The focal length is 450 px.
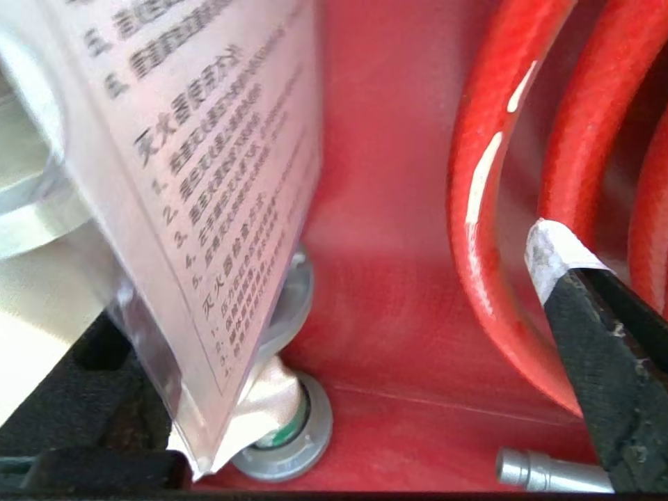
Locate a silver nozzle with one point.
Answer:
[548, 472]

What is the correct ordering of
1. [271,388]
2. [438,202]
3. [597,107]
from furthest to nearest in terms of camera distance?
1. [271,388]
2. [438,202]
3. [597,107]

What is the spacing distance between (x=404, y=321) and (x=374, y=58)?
219 millimetres

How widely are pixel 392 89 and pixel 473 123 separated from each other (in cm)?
6.8

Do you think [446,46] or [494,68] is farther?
[446,46]

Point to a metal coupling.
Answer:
[284,431]

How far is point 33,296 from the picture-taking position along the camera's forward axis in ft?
0.68

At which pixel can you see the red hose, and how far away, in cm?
(582, 104), 13.6 cm

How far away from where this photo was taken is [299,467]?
0.42m

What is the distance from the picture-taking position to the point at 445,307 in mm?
333

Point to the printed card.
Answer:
(186, 161)

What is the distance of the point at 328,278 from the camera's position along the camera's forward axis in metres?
0.33

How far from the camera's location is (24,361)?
217mm

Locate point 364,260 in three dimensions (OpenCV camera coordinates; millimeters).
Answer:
(20, 7, 307)

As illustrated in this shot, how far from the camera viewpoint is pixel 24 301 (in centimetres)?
20.5

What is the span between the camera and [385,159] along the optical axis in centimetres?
23.6

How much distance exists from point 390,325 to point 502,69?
26.1 centimetres

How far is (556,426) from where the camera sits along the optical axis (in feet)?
1.46

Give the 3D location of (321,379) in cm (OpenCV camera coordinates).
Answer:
(-1.3, 13.6, 47.7)

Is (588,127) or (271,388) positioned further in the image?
(271,388)

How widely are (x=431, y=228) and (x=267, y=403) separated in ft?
0.73
